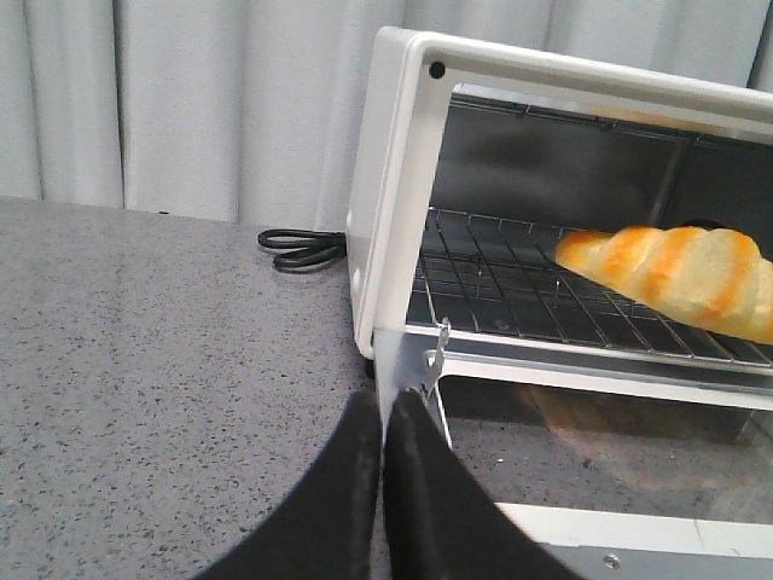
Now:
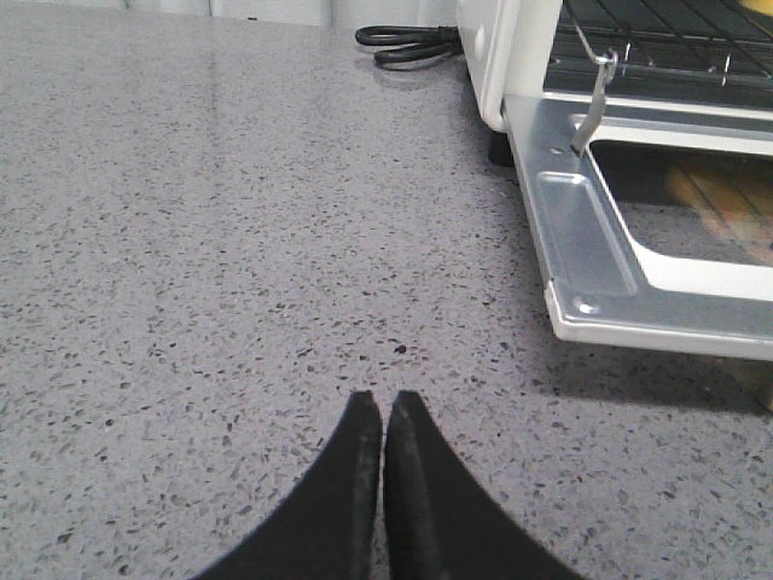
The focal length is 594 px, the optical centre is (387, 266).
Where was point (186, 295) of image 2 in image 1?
[72, 538]
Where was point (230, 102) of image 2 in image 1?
[134, 309]
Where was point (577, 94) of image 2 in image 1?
[434, 328]
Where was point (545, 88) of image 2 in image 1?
[407, 322]
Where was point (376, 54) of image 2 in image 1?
[275, 258]
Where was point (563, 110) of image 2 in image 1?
[420, 346]
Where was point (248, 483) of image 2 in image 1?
out of view
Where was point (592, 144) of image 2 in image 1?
[441, 380]
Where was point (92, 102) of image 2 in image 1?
out of view
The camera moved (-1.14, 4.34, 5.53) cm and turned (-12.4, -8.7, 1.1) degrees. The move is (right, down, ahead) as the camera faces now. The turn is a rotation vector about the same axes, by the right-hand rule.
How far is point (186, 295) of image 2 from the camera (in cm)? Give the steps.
Same point in image 1: (72, 538)
Lens distortion: small
Corrected for the turn = (72, 538) rotated by (12.4, 8.7, -1.1) degrees = (200, 387)
Parallax in y = 387 - 295 = 92 px
Pixels from centre = 387 - 266 = 121 px
Depth = (focal length · move down - pixels from centre · move ahead) / parallax = (594 · 4.34 - 121 · 5.53) / 92 = (2577.96 - 669.13) / 92 = 1908.83 / 92 = 20.7 cm
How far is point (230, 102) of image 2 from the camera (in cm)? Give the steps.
Same point in image 1: (134, 309)
Lens distortion: small
Corrected for the turn = (134, 309) rotated by (12.4, 8.7, -1.1) degrees = (233, 184)
Parallax in y = 184 - 102 = 82 px
Pixels from centre = 184 - 266 = -82 px
Depth = (focal length · move down - pixels from centre · move ahead) / parallax = (594 · 4.34 - (-82) · 5.53) / 82 = (2577.96 - (-453.46)) / 82 = 3031.42 / 82 = 37.0 cm
